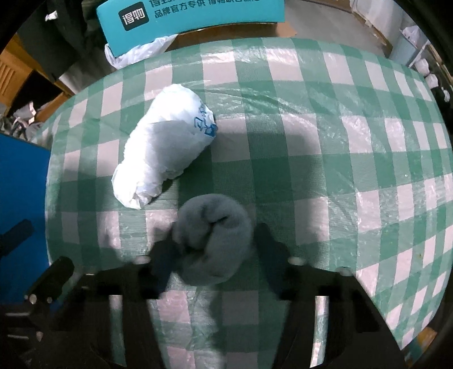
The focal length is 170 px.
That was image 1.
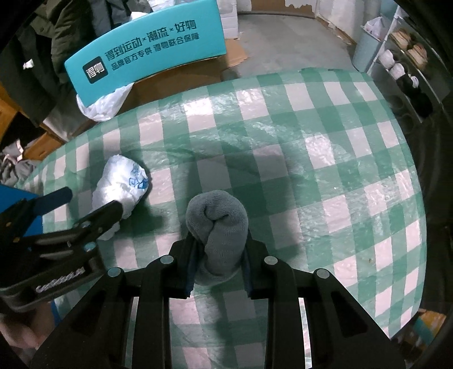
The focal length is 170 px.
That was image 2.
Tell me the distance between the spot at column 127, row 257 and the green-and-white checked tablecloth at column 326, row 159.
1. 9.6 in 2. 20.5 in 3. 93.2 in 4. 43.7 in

1

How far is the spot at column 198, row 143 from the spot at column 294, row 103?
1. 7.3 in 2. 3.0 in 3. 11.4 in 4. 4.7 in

4

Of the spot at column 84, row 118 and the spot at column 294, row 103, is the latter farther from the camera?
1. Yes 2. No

2

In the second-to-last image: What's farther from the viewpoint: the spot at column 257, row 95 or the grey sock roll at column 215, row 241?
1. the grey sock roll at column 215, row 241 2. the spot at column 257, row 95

2

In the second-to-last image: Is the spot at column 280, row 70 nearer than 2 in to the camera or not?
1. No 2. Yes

1

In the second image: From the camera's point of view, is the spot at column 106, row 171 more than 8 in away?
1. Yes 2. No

2

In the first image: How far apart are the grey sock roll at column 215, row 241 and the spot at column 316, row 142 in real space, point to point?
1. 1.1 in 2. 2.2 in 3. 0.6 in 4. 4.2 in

4

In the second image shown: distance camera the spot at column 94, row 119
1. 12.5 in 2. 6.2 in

1

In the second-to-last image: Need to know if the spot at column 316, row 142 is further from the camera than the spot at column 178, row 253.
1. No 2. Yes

2

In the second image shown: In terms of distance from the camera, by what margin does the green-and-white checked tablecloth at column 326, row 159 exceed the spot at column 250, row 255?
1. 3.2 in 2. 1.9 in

1

